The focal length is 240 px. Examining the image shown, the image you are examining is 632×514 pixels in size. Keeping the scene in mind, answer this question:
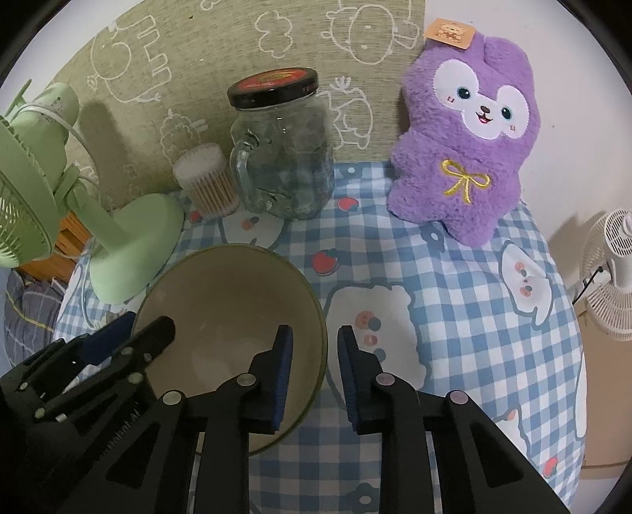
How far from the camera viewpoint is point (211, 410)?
61mm

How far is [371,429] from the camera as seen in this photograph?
0.211 ft

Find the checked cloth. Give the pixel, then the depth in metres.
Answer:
(454,301), 0.183 metres

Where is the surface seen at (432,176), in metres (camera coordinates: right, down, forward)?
(0.099, -0.079, 0.176)

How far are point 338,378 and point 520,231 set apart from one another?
0.262m

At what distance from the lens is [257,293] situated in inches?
5.95

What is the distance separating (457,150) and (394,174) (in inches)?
4.62

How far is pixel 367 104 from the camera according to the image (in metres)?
0.213

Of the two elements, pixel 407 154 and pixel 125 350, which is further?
pixel 407 154

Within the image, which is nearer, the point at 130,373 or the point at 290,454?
the point at 130,373

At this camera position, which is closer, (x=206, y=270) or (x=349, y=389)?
(x=349, y=389)

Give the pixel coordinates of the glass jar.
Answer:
(283, 154)

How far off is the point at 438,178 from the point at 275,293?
15.9 cm

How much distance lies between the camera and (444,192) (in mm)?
176

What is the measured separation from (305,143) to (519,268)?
0.242m

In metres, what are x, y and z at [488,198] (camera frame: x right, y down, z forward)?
(0.148, -0.062, 0.161)

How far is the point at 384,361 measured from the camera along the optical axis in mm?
166

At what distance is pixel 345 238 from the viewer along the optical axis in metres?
0.227

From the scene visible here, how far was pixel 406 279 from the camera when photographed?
198 millimetres
